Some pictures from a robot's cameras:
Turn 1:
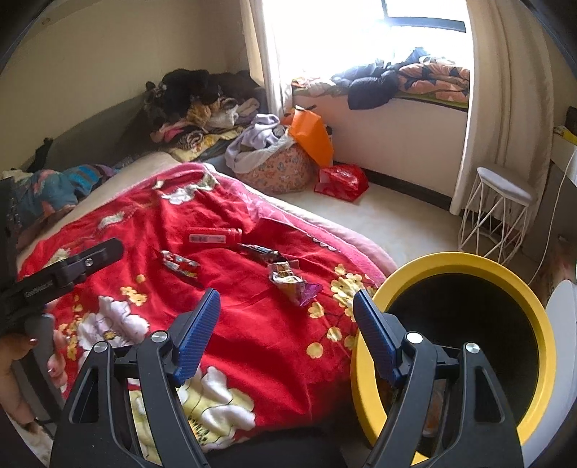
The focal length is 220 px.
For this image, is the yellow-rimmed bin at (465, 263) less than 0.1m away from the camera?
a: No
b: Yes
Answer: a: No
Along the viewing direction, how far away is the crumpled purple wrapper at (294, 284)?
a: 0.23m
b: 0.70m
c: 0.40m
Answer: a: 0.23m
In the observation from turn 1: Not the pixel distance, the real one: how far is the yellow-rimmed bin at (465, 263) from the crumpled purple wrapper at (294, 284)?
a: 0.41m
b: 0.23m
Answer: b: 0.23m
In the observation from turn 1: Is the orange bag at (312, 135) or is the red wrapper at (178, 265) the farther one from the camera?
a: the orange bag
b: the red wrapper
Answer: a: the orange bag
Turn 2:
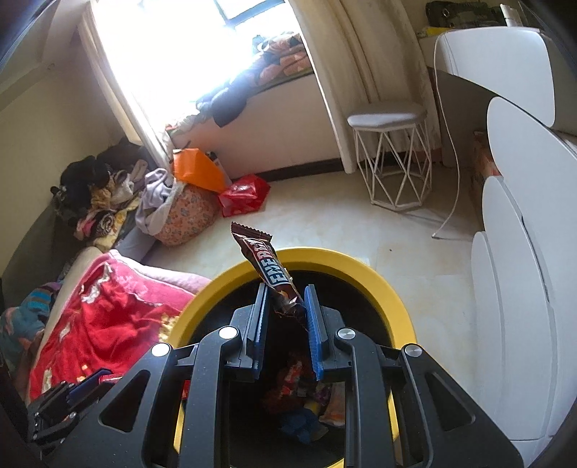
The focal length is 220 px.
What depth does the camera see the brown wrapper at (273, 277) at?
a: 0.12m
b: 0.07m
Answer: a: 0.12m
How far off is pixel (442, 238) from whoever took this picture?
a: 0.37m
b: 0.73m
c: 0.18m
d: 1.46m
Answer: b: 0.73m
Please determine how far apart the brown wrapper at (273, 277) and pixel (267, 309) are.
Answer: 0.02m
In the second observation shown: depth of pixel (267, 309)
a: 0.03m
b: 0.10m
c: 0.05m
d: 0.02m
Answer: b: 0.10m
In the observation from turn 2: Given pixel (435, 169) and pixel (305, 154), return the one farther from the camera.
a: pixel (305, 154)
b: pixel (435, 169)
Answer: a: pixel (305, 154)
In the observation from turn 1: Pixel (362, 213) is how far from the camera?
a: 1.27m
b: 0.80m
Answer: a: 1.27m
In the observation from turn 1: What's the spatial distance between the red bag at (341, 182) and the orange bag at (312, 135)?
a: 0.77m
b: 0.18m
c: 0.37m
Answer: c: 0.37m
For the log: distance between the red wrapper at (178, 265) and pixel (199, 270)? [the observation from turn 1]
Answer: 0.04m
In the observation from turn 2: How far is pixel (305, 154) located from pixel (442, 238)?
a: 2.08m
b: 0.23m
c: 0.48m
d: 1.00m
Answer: d: 1.00m
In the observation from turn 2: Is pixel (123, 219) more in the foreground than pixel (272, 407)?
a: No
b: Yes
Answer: a: No
